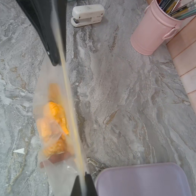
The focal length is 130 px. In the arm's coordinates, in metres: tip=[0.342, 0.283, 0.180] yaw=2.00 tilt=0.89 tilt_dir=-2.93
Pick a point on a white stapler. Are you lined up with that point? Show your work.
White stapler: pixel (87, 15)
Spot straight below the gripper: (65, 173)
Offset right in the image: about 0.033 m
Offset up in the image: about 0.392 m
Image right, in the arm's axes = (cos(yaw), sin(yaw)) = (cos(2.00), sin(2.00)) = (-0.416, 0.909)
Image up, in the arm's axes = (-sin(yaw), cos(yaw)) = (-0.909, -0.416)
Move = offset right * image right + offset up * image up = 0.033 * (-0.416, 0.909) + 0.392 * (-0.909, -0.416) = (-0.370, -0.133) m
Target = tip + move = (0.342, 0.283) + (-0.370, -0.133) = (-0.028, 0.150) m
Length of the move = sqrt((-0.370)^2 + (-0.133)^2) = 0.393 m
Lined up (within 0.02 m)? 0.393 >= 0.02, so no
